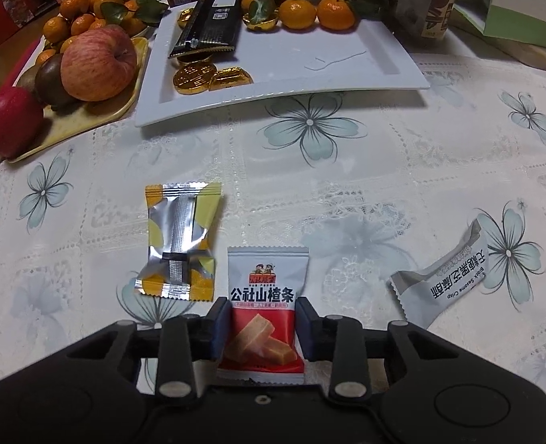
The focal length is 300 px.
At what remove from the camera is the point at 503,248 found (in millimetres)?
172

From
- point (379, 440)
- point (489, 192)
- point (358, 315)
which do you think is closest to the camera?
point (379, 440)

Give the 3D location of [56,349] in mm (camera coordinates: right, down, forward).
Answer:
(-162, 95, 165)

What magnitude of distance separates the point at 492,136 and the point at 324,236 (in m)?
0.19

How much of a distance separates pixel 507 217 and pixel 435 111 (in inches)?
4.33

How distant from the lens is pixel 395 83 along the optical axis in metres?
0.21

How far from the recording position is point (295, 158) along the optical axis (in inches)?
8.29

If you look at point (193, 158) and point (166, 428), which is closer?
point (166, 428)

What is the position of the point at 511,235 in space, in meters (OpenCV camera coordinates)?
(0.183, 0.009, 0.175)

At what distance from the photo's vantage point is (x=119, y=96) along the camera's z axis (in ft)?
0.83

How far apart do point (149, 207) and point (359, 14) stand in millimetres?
281

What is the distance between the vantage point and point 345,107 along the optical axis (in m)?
0.23

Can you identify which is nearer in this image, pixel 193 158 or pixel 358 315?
pixel 358 315

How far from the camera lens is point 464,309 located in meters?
0.16

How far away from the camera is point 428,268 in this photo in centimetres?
15.9

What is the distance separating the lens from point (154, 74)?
241mm

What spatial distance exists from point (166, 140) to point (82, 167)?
0.09m

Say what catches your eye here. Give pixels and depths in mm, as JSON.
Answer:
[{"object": "silver-and-yellow packet", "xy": [178, 242], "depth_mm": 176}, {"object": "grey sesame crisp packet", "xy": [443, 278], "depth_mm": 149}, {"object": "red-and-white hawthorn snack packet", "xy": [262, 312], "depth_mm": 140}, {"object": "white rectangular plate", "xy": [337, 63], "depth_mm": 247}, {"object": "black packet", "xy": [209, 27], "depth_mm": 253}]
